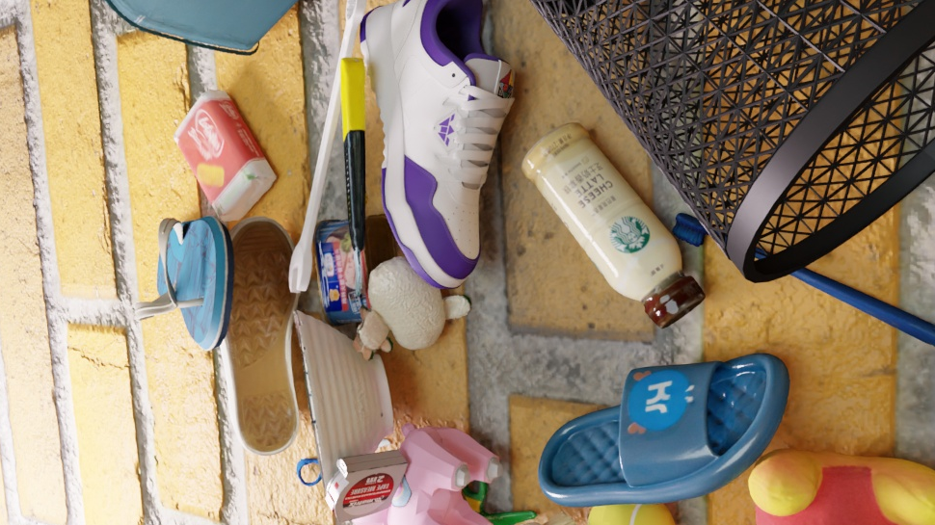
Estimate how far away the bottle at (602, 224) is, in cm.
64.7
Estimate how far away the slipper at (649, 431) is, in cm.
63.0
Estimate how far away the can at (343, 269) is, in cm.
80.4
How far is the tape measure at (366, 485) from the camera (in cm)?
73.4
